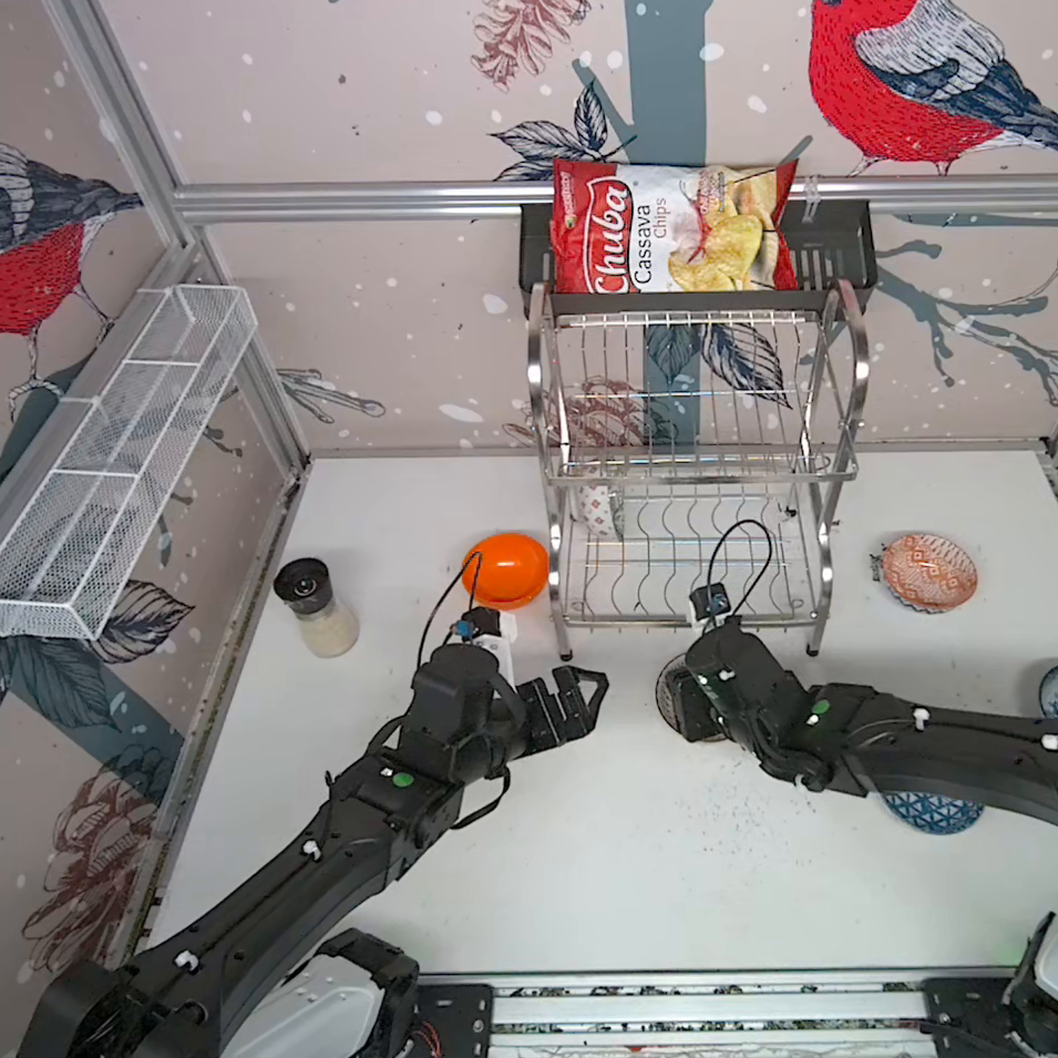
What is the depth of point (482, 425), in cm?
126.2
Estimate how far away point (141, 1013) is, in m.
0.434
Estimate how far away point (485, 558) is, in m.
1.049
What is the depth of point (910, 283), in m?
1.091
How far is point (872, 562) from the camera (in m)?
1.105
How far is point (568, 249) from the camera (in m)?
0.919
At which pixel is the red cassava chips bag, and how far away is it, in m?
(619, 226), 0.904 m
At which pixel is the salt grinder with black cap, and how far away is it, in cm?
(306, 589), 94.2 cm
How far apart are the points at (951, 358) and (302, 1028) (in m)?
1.105
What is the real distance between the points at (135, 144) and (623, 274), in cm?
55.8
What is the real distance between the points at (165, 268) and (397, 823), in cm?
74.5
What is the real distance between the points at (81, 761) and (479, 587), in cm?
45.0
